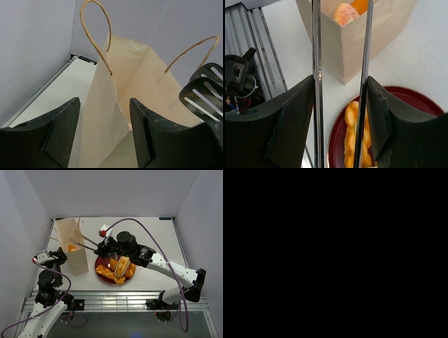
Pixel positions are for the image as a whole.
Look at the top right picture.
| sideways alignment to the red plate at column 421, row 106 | right: 19.1 cm |
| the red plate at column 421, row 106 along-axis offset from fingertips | 11.5 cm |
